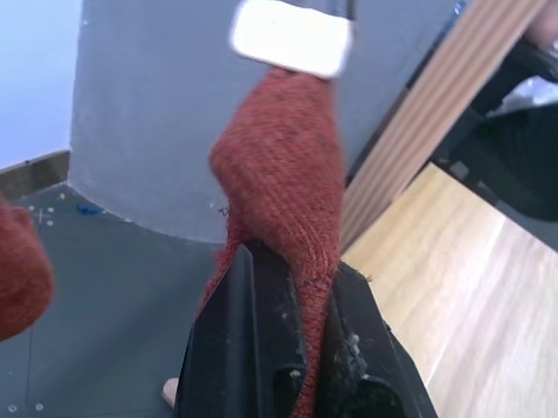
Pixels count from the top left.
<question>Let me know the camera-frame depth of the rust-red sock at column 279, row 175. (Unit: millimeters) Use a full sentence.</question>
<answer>In camera coordinates, the rust-red sock at column 279, row 175 has a depth of 80 millimeters.</answer>
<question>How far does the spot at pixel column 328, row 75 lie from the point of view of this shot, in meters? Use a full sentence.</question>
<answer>Measured from the camera, the spot at pixel column 328, row 75 is 0.102 meters away.</answer>
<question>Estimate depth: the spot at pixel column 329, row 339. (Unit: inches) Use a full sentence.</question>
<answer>Along the camera's viewing axis, the spot at pixel column 329, row 339 is 2.7 inches out.</answer>
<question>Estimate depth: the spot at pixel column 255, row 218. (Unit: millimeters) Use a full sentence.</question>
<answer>In this image, the depth of the spot at pixel column 255, row 218 is roughly 79 millimeters.</answer>
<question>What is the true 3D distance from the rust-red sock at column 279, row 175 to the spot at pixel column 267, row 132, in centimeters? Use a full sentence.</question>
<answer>The estimated distance from the spot at pixel column 267, row 132 to the rust-red sock at column 279, row 175 is 1.0 centimeters.</answer>
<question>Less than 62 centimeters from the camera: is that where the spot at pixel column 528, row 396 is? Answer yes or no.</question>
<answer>yes</answer>
